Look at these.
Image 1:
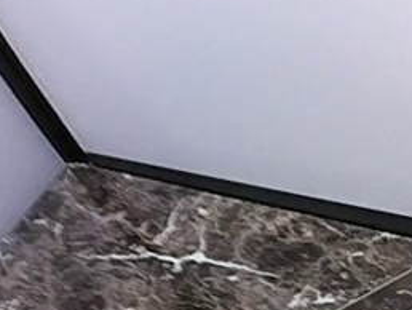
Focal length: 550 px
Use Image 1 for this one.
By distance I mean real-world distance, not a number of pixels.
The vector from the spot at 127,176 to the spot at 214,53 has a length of 29.3cm.
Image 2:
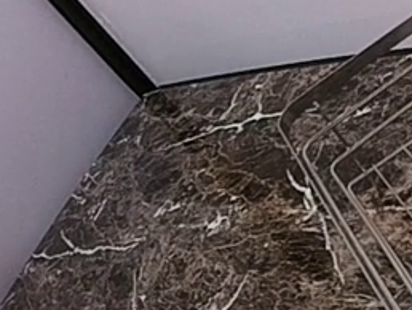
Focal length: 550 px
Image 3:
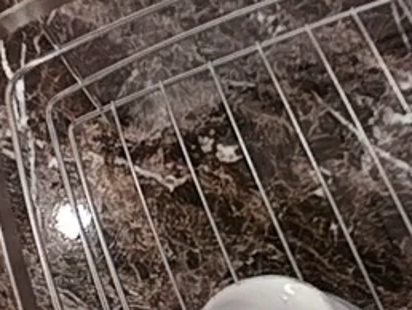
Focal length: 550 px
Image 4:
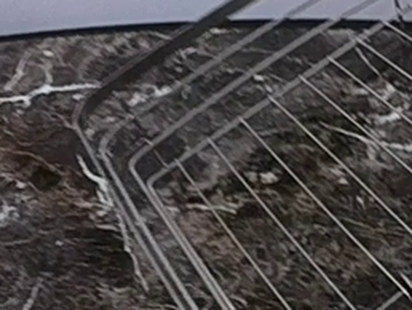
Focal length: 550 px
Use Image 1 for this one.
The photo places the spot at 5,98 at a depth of 82.2cm.
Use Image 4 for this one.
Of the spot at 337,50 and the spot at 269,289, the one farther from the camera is the spot at 337,50.
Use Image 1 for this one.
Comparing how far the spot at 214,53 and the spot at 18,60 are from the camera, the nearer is the spot at 214,53.
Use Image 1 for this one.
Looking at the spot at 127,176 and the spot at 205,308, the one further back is the spot at 127,176.
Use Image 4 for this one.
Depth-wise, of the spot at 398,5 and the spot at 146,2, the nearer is the spot at 398,5.
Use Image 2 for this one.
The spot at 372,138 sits 50.8cm from the camera.
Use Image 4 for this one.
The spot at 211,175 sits 43.7cm from the camera.
